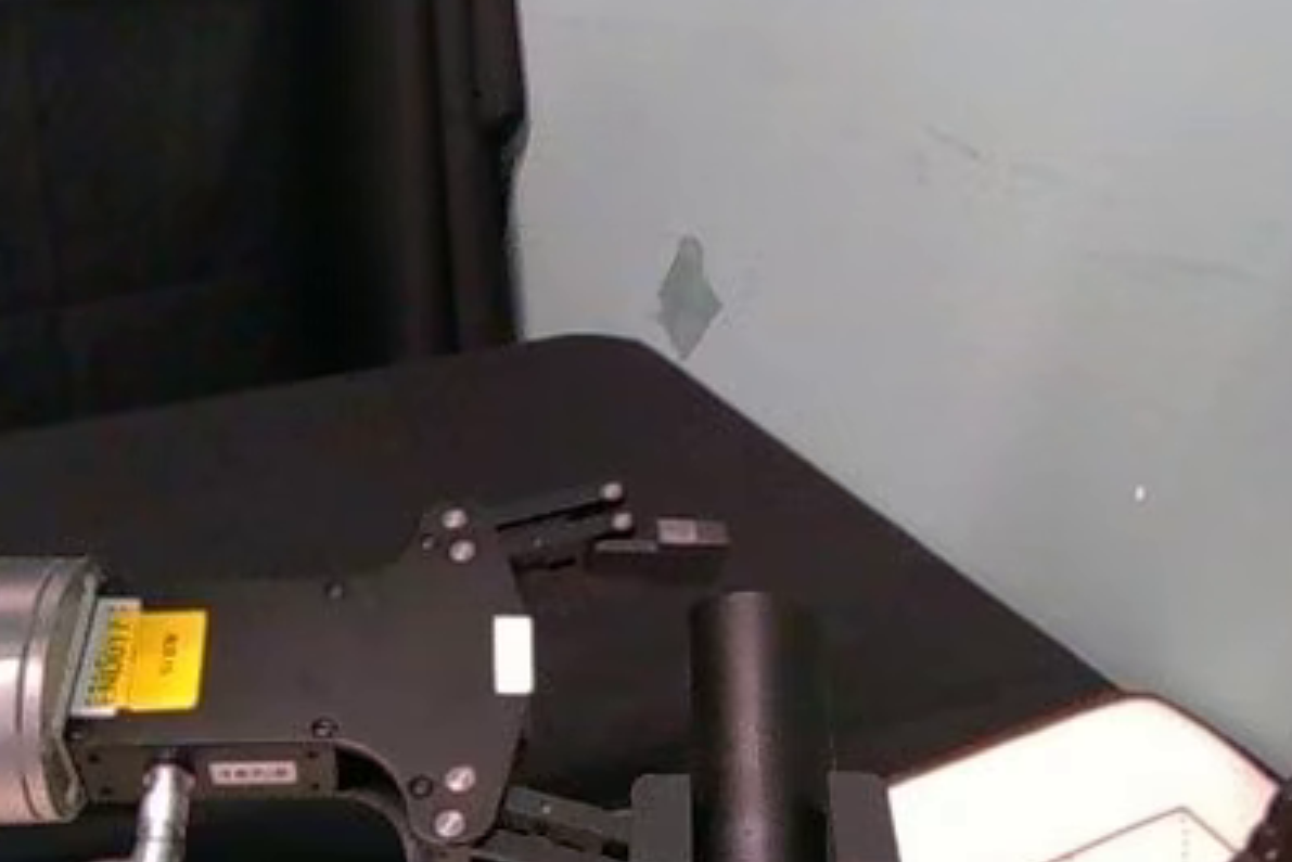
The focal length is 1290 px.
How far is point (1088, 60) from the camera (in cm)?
46.4
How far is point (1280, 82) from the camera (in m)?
0.400
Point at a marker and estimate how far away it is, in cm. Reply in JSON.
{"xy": [756, 753], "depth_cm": 16.2}
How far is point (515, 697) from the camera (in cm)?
28.0
